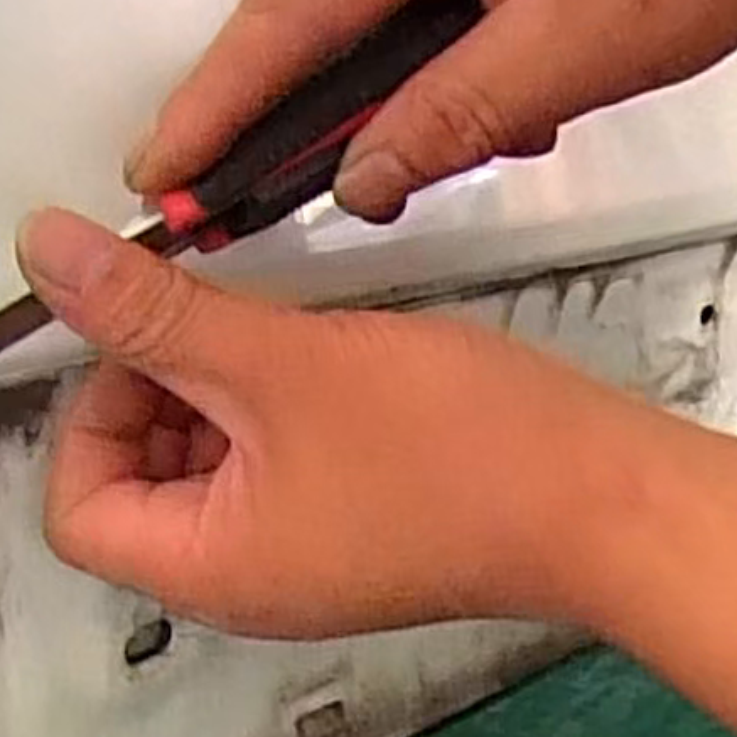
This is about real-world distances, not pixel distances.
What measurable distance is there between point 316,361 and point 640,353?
249 millimetres

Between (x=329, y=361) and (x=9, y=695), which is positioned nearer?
(x=329, y=361)

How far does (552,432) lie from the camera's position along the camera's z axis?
0.787 ft

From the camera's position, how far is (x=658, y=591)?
22.7cm

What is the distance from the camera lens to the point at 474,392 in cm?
24.4

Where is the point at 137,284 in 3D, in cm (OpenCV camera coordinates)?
(-4.9, -1.8, 24.7)

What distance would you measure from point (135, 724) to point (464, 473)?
6.75 inches

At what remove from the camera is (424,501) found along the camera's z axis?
0.782 feet

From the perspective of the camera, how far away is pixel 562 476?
0.24m

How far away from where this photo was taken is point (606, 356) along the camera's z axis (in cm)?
45.6

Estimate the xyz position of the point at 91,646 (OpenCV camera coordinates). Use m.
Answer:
(-0.078, 0.078, 0.331)

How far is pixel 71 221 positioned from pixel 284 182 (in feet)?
0.16

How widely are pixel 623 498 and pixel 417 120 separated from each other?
90mm

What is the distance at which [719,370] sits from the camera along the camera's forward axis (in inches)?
20.30

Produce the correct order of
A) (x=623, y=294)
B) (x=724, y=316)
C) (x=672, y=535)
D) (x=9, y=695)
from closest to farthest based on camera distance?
(x=672, y=535) < (x=9, y=695) < (x=623, y=294) < (x=724, y=316)

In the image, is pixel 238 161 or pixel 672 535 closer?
pixel 672 535

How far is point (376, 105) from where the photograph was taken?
0.26m

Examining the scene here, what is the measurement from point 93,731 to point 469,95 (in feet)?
0.70

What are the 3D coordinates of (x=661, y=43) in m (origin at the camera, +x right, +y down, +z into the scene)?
(0.061, -0.067, 0.249)

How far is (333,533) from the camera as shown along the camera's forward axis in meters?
0.24

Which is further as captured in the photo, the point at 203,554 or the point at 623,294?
the point at 623,294

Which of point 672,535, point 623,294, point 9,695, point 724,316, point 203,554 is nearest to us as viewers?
point 672,535

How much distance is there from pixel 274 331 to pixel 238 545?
0.150 feet
